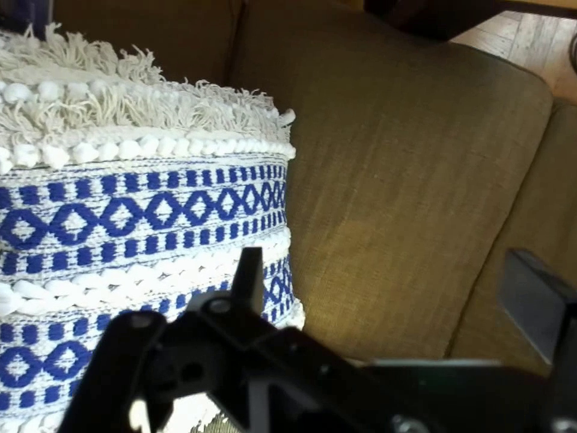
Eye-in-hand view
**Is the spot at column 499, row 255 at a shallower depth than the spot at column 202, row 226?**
No.

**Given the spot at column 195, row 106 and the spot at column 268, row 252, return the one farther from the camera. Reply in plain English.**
The spot at column 268, row 252 is more distant.

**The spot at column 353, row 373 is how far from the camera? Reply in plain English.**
I'd estimate 0.083 meters.

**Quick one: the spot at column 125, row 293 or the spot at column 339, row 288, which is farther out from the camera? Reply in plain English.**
That would be the spot at column 339, row 288.

